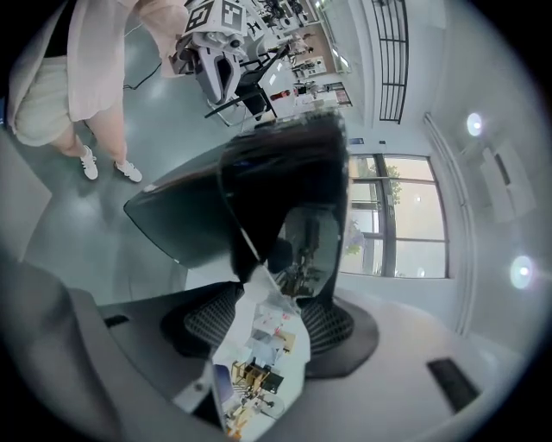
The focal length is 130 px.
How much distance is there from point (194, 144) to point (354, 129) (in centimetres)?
470.6

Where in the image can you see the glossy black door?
[276,189]

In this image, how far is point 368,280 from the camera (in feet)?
7.647

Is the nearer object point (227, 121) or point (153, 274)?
point (153, 274)

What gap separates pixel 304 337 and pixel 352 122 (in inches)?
258.28

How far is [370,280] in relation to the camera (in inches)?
91.04

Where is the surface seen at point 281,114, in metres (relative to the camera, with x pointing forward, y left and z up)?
(1.209, -0.135, 1.156)

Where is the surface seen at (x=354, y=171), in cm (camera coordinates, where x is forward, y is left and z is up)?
(329.3, -248.1, 139.2)

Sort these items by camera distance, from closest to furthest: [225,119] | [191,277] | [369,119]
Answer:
[191,277]
[225,119]
[369,119]

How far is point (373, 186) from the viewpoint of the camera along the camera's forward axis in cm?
293.3

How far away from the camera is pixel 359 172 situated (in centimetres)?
321.2

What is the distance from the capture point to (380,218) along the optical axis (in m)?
2.680

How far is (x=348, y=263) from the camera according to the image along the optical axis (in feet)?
9.254

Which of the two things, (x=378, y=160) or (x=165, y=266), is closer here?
(x=165, y=266)

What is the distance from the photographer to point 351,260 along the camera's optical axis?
110.71 inches

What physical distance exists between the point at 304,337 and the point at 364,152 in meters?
5.268

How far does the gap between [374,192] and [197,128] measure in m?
4.011

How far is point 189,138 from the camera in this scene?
1.040 metres
